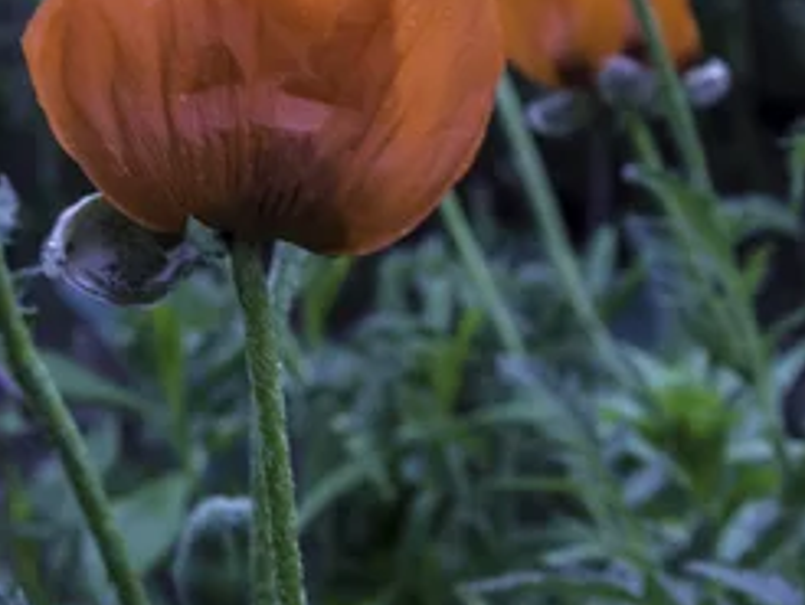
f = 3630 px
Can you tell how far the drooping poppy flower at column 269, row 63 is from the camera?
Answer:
67.4 centimetres
